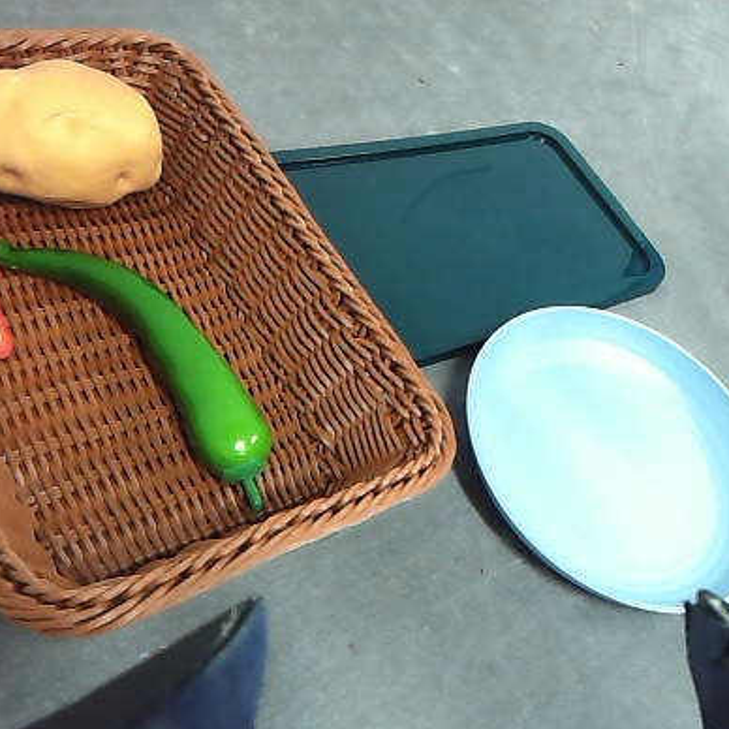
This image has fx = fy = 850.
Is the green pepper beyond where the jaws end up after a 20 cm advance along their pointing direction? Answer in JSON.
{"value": true}
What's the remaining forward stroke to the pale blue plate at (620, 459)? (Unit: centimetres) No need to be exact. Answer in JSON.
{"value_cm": 35}
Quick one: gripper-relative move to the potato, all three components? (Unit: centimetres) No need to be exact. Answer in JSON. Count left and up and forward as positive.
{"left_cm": 19, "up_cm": 7, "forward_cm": 31}
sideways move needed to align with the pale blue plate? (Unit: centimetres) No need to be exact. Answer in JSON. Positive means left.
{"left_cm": -8}
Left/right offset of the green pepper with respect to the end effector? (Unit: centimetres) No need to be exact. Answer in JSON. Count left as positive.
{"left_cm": 15}
